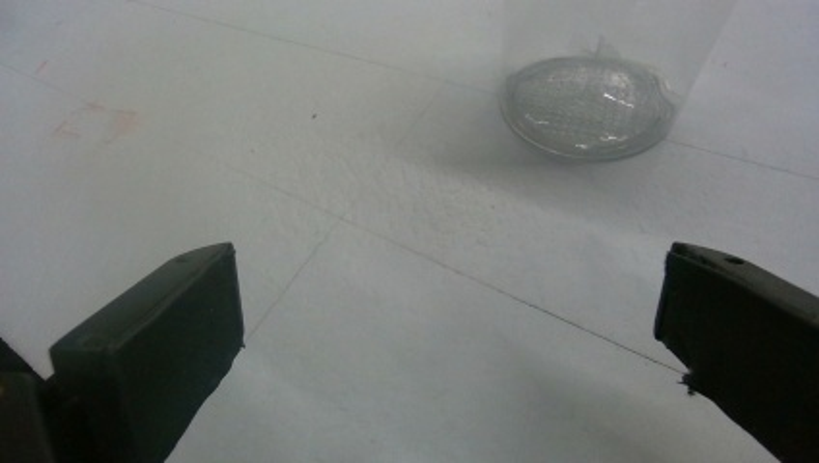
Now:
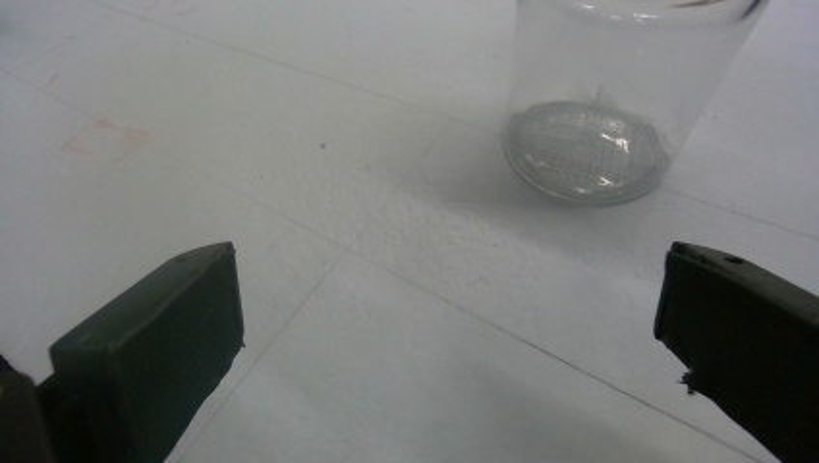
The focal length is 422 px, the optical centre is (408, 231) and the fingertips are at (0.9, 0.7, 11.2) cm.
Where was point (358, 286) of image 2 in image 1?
[353, 254]
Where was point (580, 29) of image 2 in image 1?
out of view
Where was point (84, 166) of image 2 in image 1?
[75, 150]
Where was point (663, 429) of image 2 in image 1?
[670, 384]
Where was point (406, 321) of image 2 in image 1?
[403, 287]
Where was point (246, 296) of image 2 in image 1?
[242, 279]
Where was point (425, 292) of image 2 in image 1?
[422, 257]
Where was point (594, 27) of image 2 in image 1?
out of view
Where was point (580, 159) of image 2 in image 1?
[581, 114]
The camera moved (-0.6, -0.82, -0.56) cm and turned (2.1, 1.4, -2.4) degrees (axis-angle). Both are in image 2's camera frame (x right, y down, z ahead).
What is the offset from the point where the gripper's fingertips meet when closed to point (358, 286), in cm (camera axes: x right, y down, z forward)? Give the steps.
Same point in image 1: (353, 254)
Lens distortion: small
Corrected for the turn = (353, 254) rotated by (-2.1, -1.4, 2.4) degrees = (341, 267)
Disparity in y = 267 − 286 = -19 px
Pixels from centre = 267 − 231 = 36 px
Depth = (focal length × move down − pixels from centre × move ahead) ÷ disparity = (422 × (-0.82) − 36 × (-0.56)) ÷ (-19) = (-346.04 − (-20.16)) ÷ (-19) = -325.88 ÷ (-19) = 17.2 cm
Right of the camera = (x − centre x) × depth ÷ focal length = (358 − 408) × 17.2 ÷ 422 = -2.0 cm
Down from the camera = (y − centre y) × depth ÷ focal length = (286 − 231) × 17.2 ÷ 422 = 2.2 cm
Offset = (right, down, depth) − fingertips = (-2.0, 2.2, 17.2) − (0.9, 0.7, 11.2) = (-2.9, 1.5, 6.0) cm
Would the fingertips close on that exact spot? no
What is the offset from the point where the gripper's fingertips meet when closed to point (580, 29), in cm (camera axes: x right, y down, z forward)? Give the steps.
Same point in image 1: out of view, so can't triangulate
Depth by eye ≈ 14.8 cm
Right of the camera = (x − centre x) × depth ÷ focal length = (580 − 408) × 14.8 ÷ 422 = 6.0 cm
Down from the camera = (y − centre y) × depth ÷ focal length = (29 − 231) × 14.8 ÷ 422 = -7.1 cm
Offset = (right, down, depth) − fingertips = (6.0, -7.1, 14.8) − (0.9, 0.7, 11.2) = (5.1, -7.8, 3.6) cm
Would the fingertips close on that exact spot? no
